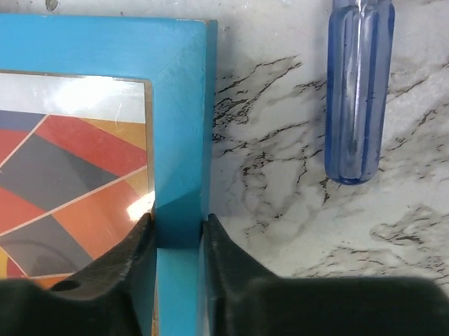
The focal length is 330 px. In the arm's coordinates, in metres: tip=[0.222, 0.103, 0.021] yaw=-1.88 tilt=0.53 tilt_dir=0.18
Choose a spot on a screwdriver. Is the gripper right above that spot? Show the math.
Screwdriver: at (362, 19)
Where the gripper would land: (185, 222)
Offset right in the picture ≈ 0.061 m
Offset up in the picture ≈ 0.081 m
Picture right, in the arm's axes = (cos(yaw), sin(yaw)) = (cos(-1.88), sin(-1.88)) = (-0.304, -0.953)
Picture up, in the arm's axes = (-sin(yaw), cos(yaw)) = (0.953, -0.304)
Move = offset right × picture right + offset up × picture up = 0.061 × (-0.304, -0.953) + 0.081 × (0.953, -0.304) = (0.059, -0.083) m
New position = tip + move = (0.222, 0.103) + (0.059, -0.083) = (0.281, 0.020) m
Length of the move = √(0.059² + (-0.083)²) = 0.102 m
Lined up (within 0.02 m)? 0.102 ≥ 0.02, so no
